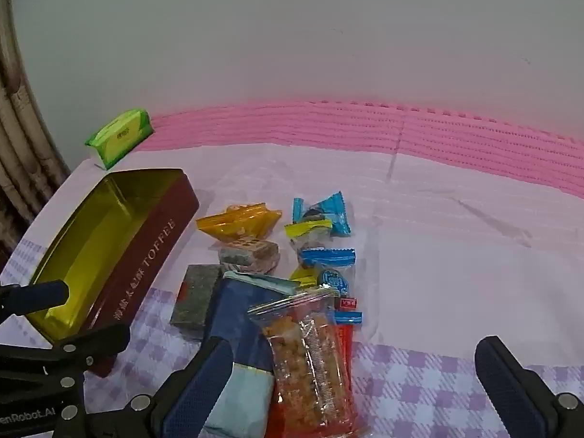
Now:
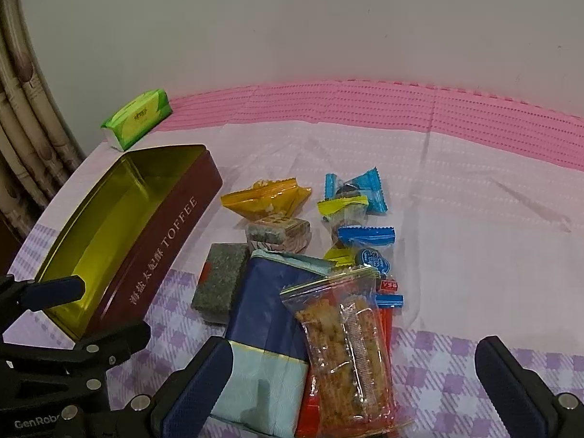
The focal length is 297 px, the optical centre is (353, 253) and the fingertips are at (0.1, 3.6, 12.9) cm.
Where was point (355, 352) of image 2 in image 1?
[314, 364]
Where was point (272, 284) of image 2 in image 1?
[241, 303]
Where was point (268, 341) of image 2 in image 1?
[238, 354]
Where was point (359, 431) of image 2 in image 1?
[321, 437]
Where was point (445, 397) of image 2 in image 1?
[403, 406]
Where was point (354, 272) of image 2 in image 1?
[315, 291]
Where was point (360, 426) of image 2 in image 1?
[321, 431]
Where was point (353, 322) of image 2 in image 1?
[312, 337]
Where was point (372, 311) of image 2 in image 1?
[330, 327]
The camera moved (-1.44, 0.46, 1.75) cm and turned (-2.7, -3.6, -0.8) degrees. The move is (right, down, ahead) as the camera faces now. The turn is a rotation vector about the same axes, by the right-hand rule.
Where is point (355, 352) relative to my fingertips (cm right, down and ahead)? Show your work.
In image 1: (314, 364)
Lens distortion: too large to triangulate
Depth ≈ 15.4 cm
Right of the camera ≈ 0.1 cm
Down from the camera ≈ 5.3 cm
Offset = (right, down, depth) − fingertips = (0.1, 5.3, 15.4) − (0.1, 3.6, 12.9) = (0.0, 1.7, 2.5) cm
Would closing now pinch that exact spot? no
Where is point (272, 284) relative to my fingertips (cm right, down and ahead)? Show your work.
In image 1: (241, 303)
Lens distortion: too large to triangulate
Depth ≈ 18.3 cm
Right of the camera = (x − centre x) × depth / focal length = (272 − 353) × 18.3 / 297 = -5.0 cm
Down from the camera = (y − centre y) × depth / focal length = (284 − 253) × 18.3 / 297 = 1.9 cm
Offset = (right, down, depth) − fingertips = (-5.0, 1.9, 18.3) − (0.1, 3.6, 12.9) = (-5.1, -1.7, 5.4) cm
Would closing now pinch that exact spot? no
